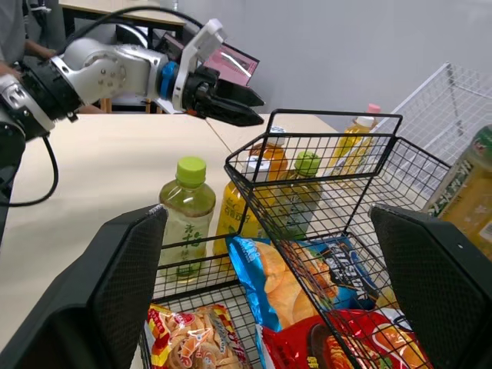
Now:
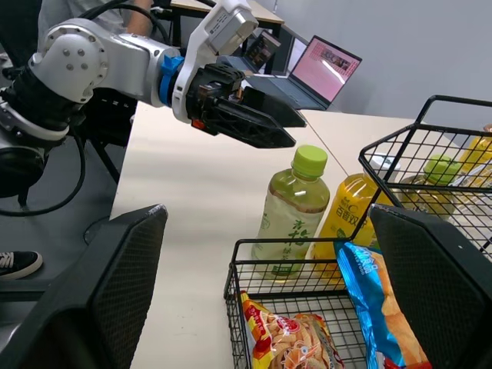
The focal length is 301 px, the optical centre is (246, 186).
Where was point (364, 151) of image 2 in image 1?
[228, 159]
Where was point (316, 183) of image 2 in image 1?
[201, 189]
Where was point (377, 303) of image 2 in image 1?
[261, 284]
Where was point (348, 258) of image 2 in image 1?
[237, 250]
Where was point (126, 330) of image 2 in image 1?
on the gripper
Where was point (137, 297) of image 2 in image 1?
on the gripper
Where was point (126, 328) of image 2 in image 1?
on the gripper
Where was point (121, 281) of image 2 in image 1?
on the gripper
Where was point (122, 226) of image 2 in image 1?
on the gripper
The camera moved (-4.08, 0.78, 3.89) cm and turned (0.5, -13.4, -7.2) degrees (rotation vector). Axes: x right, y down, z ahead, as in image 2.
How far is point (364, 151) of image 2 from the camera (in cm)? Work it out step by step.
Match in image 1: (228, 159)
Lens distortion: small
Corrected for the turn = (228, 159) rotated by (-0.5, 13.4, 7.2) degrees = (302, 164)
Shift in x = 302 - 364 = -62 px
Pixels from centre = 302 - 246 = 56 px
Depth = (focal length * move right - pixels from centre * move ahead) / shift = (301 * (-4.08) - 56 * 3.89) / (-62) = (-1228.08 - 217.84) / (-62) = -1445.92 / (-62) = 23.3 cm
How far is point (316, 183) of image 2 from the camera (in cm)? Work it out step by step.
Match in image 1: (201, 189)
Lens distortion: small
Corrected for the turn = (201, 189) rotated by (-0.5, 13.4, 7.2) degrees = (271, 190)
Shift in x = 271 - 316 = -45 px
Pixels from centre = 271 - 246 = 25 px
Depth = (focal length * move right - pixels from centre * move ahead) / shift = (301 * (-4.08) - 25 * 3.89) / (-45) = (-1228.08 - 97.25) / (-45) = -1325.33 / (-45) = 29.5 cm
